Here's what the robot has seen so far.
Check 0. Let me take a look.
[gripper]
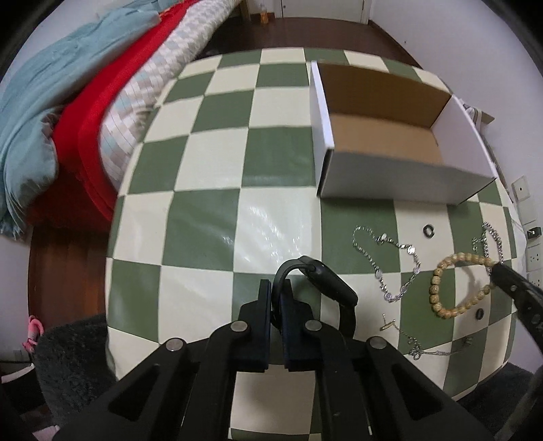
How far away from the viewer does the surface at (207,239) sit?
18.9 centimetres

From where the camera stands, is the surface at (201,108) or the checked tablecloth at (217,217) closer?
the checked tablecloth at (217,217)

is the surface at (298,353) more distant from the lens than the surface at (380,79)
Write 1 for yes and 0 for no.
0

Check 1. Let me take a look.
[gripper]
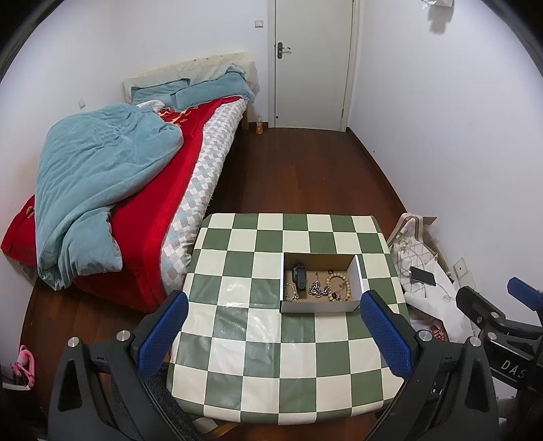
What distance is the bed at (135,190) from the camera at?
63.7 centimetres

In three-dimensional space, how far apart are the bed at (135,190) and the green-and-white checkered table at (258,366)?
69.7 centimetres

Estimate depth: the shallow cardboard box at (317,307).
42.0 centimetres

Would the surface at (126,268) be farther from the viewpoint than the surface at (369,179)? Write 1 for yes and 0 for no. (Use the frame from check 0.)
1

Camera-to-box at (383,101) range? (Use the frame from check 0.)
18.9 centimetres

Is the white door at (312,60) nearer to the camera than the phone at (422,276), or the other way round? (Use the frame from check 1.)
the phone

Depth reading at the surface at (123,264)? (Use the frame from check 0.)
18.9 centimetres

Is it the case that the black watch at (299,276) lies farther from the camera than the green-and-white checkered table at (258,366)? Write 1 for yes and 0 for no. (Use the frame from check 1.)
1

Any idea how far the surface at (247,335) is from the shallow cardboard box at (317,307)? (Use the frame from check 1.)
16.5 centimetres

